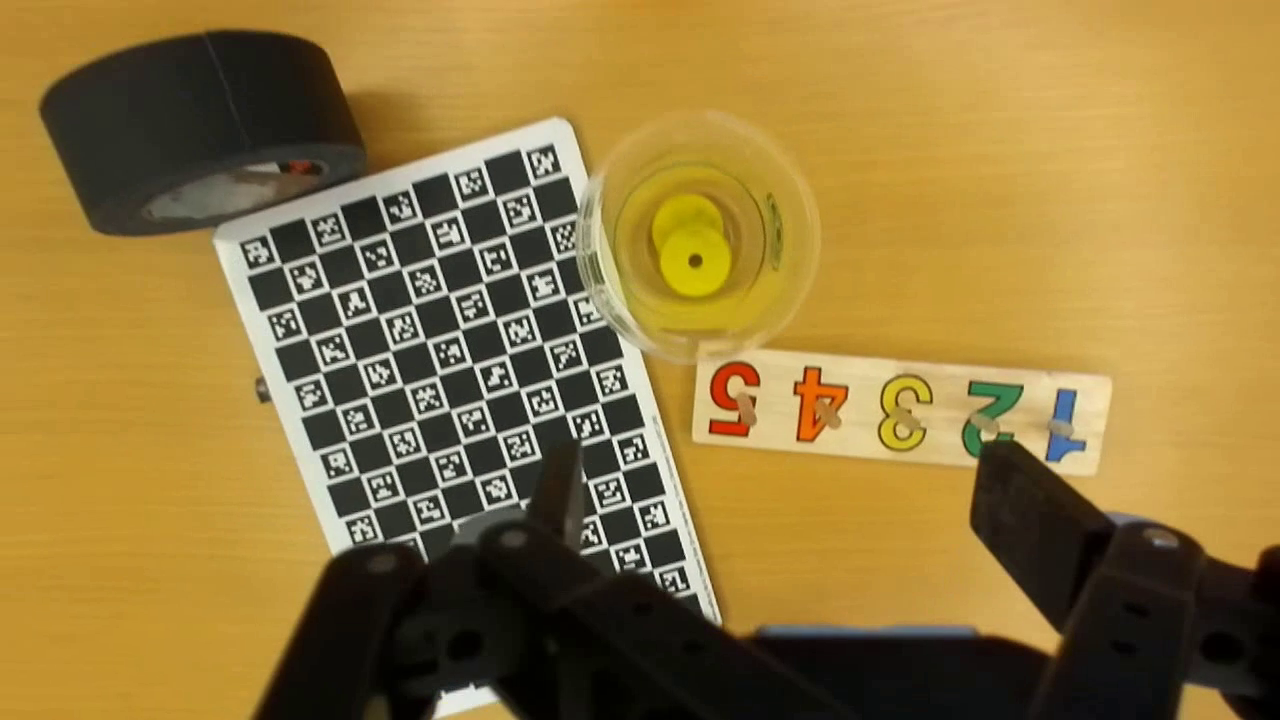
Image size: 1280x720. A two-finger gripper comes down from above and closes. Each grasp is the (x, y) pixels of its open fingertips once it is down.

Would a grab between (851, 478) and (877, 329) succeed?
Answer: Yes

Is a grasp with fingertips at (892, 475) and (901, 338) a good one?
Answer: Yes

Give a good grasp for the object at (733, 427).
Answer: [[883, 472], [901, 338]]

